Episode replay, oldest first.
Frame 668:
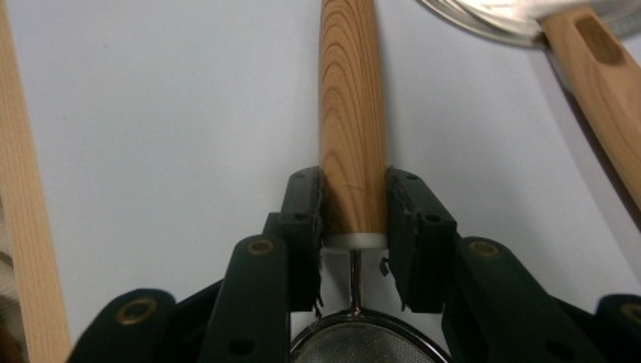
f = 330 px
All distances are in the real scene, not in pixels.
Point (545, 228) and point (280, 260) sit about 10.3 centimeters from each other.
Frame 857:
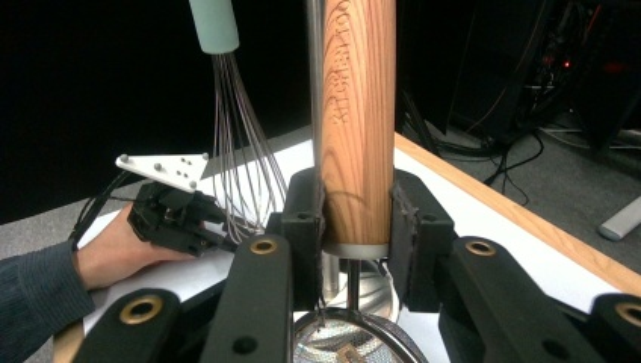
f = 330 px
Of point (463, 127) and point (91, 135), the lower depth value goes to point (91, 135).
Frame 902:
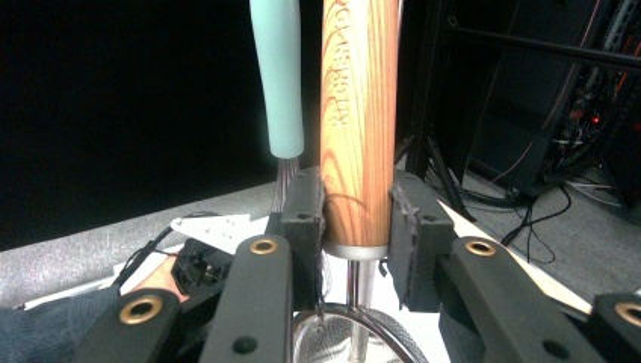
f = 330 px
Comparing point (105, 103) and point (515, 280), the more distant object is point (105, 103).
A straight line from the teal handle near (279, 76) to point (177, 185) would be 123.5 centimeters long.
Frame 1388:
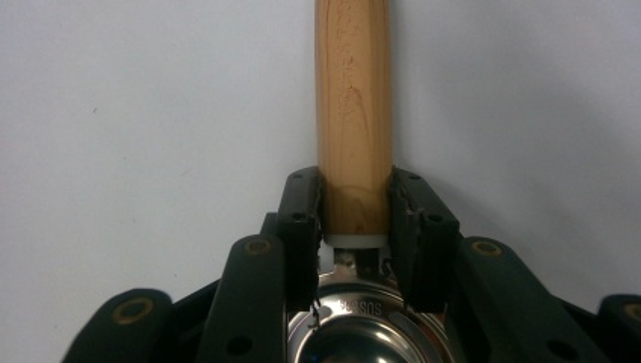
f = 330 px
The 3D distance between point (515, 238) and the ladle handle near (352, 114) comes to 6.5 centimeters.
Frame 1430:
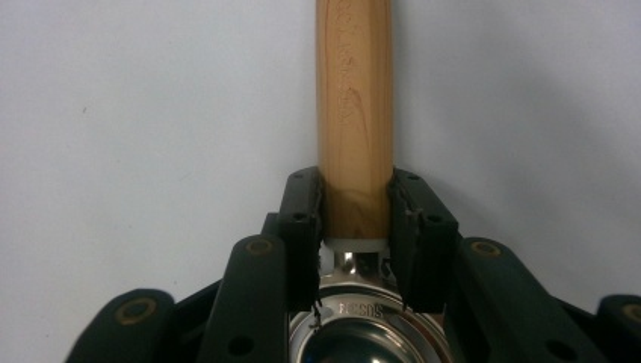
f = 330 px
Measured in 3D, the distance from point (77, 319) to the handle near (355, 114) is 13.9 centimeters.
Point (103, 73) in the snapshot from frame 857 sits 103.3 centimeters from the camera.
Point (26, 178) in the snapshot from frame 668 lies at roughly 13.3 centimeters from the camera.
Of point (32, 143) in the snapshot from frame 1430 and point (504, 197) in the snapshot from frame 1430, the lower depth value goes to point (504, 197) in the snapshot from frame 1430.
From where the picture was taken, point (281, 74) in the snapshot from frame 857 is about 145.4 centimeters away.
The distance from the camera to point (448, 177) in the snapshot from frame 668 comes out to 12.3 centimeters.
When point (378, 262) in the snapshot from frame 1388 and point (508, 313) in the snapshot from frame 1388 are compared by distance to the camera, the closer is point (508, 313) in the snapshot from frame 1388.
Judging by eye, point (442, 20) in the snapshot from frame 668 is 13.7 centimeters from the camera.
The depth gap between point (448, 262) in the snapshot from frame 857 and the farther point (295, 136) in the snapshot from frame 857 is 155.6 centimeters.
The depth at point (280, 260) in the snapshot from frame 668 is 6.5 centimeters.
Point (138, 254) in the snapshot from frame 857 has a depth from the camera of 35.2 centimeters.
